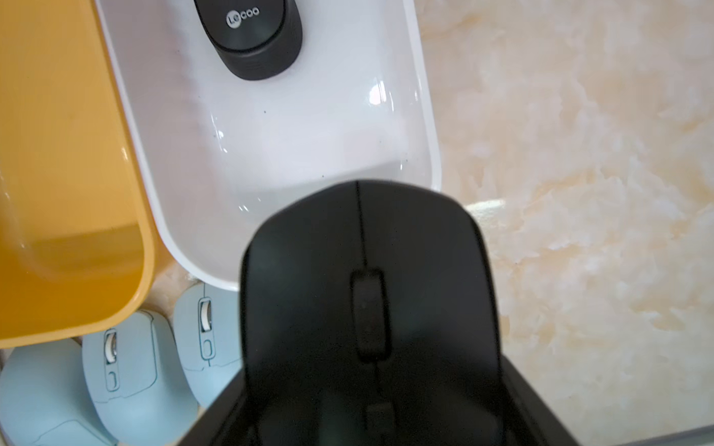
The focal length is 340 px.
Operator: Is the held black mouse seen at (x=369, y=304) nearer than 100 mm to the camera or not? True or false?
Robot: true
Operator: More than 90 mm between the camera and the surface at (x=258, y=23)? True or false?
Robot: true
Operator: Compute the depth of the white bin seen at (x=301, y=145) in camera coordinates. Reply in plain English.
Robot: Close to 245 mm.
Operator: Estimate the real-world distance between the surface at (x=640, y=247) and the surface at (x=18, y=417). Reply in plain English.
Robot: My estimate is 472 mm.
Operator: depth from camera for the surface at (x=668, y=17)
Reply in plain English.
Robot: Approximately 214 mm.
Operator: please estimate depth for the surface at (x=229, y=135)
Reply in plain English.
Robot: Its depth is about 247 mm.
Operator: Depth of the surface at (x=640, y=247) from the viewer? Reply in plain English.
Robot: 253 mm, roughly.
